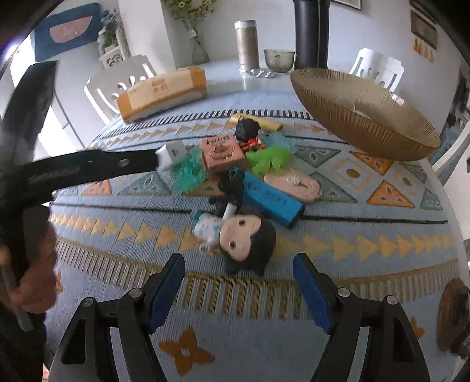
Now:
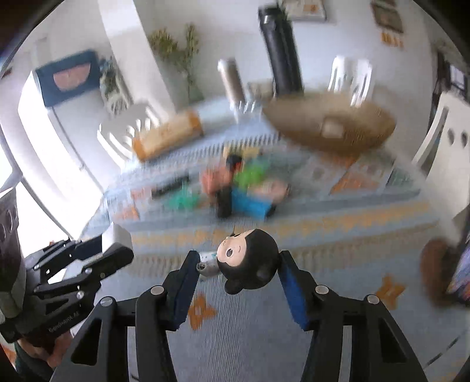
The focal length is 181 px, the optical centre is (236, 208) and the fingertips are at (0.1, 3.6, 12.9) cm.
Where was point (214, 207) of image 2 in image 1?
[214, 196]
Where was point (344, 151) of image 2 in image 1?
[377, 154]
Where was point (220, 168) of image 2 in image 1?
[227, 140]
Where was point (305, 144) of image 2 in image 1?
[333, 132]
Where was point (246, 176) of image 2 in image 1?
[262, 157]
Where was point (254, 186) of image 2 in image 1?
[274, 176]
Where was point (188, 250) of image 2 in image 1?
[171, 253]
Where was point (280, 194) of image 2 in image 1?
[311, 196]
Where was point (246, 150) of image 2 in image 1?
[262, 122]
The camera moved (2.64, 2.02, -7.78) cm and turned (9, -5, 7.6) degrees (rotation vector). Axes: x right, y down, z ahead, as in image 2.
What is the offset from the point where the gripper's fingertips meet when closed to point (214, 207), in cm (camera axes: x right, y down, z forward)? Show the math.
Same point in image 1: (214, 196)
Lens distortion: small
With the camera's turn undone = (214, 196) rotated by (-9, 5, -7.6) degrees = (230, 226)
Shift in y = 226 - 207 = 19 px
Pixels from centre = 226 - 208 = 18 px
Depth = (focal length * move down - pixels from centre * move ahead) / shift = (181 * 2.02 - 18 * (-7.78)) / 19 = (365.62 - (-140.04)) / 19 = 505.66 / 19 = 26.6 cm
Right of the camera ≈ -3.4 cm
Down from the camera ≈ -0.1 cm
From the fingertips = (right, down, depth) - fingertips = (-3.4, -0.1, 26.6) - (0.1, 3.6, 12.9) = (-3.5, -3.7, 13.7) cm
Would closing now pinch that exact spot? no
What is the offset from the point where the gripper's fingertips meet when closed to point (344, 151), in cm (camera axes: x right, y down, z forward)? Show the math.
Same point in image 1: (377, 154)
Lens distortion: too large to triangulate
Depth by eye ≈ 22.9 cm
Right of the camera ≈ 16.1 cm
Down from the camera ≈ -8.6 cm
From the fingertips = (right, down, depth) - fingertips = (16.1, -8.6, 22.9) - (0.1, 3.6, 12.9) = (16.0, -12.2, 10.0) cm
Would closing now pinch that exact spot? no
